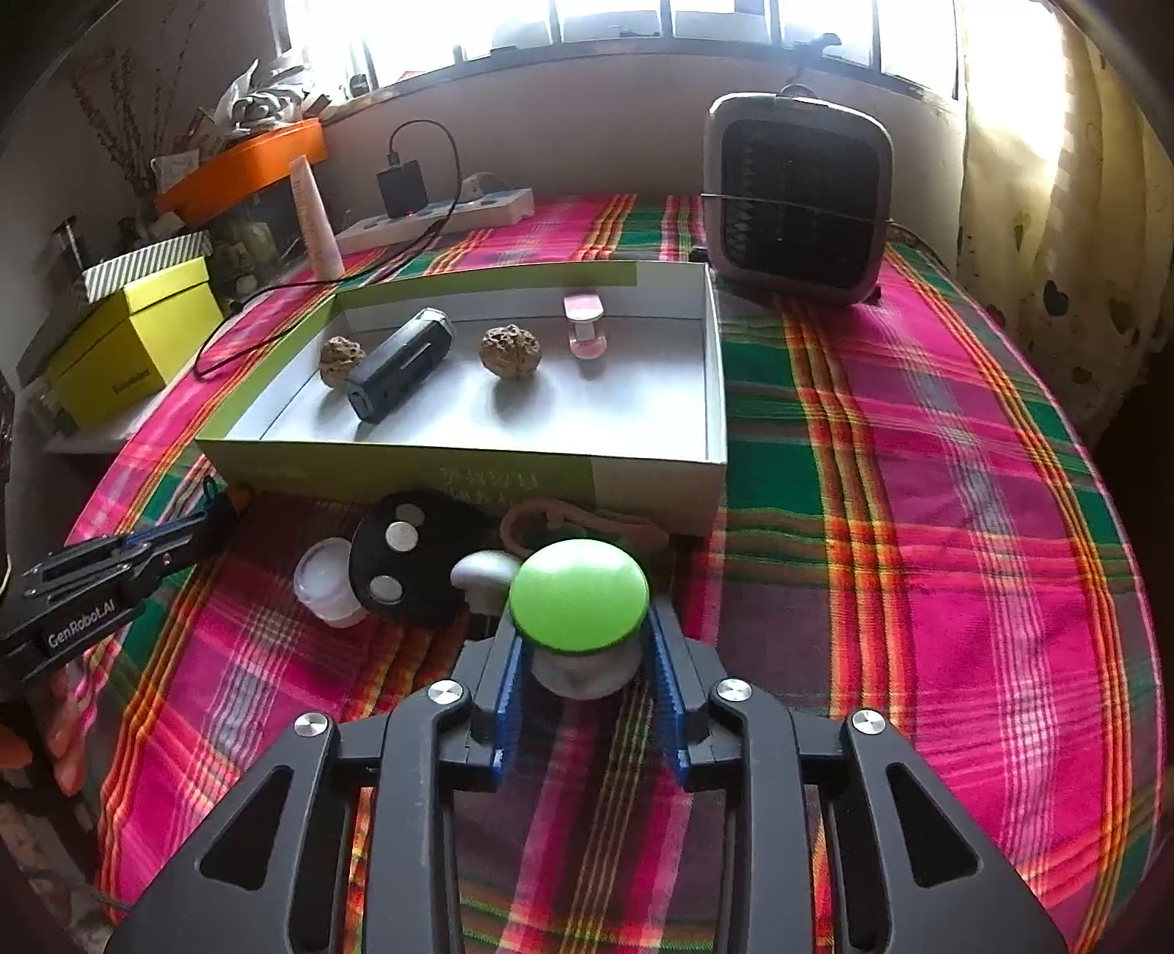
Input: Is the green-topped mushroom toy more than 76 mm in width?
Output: nope
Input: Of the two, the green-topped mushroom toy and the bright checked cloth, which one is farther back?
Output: the bright checked cloth
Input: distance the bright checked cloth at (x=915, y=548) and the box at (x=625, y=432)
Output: 124 mm
